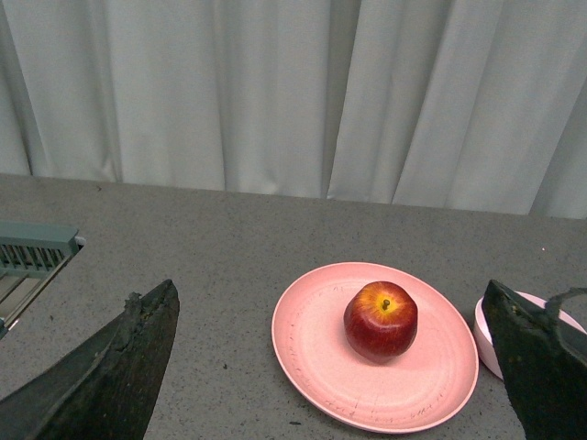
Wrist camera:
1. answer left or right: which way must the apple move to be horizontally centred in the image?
left
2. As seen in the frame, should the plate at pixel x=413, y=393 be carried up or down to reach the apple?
up
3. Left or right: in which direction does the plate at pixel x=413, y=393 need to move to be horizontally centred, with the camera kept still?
left
